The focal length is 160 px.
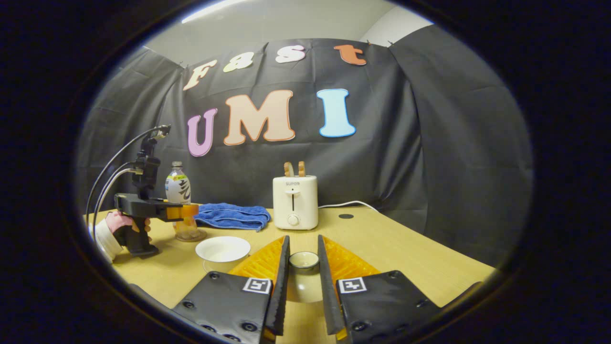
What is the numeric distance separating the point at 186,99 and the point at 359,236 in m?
1.33

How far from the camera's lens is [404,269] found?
17.3 centimetres

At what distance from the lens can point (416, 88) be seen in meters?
0.53

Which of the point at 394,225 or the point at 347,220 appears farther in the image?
the point at 347,220

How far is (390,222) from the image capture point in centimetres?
42.6

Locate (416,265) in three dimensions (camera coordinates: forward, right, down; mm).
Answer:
(171, 191, 177)

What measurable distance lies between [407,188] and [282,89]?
864 millimetres

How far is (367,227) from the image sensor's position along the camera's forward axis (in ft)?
1.35

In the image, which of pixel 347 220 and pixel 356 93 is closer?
pixel 347 220

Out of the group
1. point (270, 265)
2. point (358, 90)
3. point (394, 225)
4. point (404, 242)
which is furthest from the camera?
point (358, 90)

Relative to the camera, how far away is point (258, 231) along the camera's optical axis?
40.8 centimetres

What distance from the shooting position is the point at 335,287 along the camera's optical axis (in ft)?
0.21

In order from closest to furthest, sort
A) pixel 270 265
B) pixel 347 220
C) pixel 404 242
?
pixel 270 265 < pixel 404 242 < pixel 347 220

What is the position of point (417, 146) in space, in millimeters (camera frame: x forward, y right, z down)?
(573, 515, -153)

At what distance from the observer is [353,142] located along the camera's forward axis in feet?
2.19

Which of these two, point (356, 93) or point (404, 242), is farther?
point (356, 93)

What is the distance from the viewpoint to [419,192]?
578mm

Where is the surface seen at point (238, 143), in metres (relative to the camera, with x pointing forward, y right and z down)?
(0.719, -0.349, -0.185)

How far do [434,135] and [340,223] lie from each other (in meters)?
0.59

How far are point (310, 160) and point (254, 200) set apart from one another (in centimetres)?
36.1

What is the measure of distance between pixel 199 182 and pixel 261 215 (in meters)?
0.51

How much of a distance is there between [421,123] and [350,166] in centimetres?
44.3

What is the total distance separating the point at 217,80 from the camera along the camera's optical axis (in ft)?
2.38
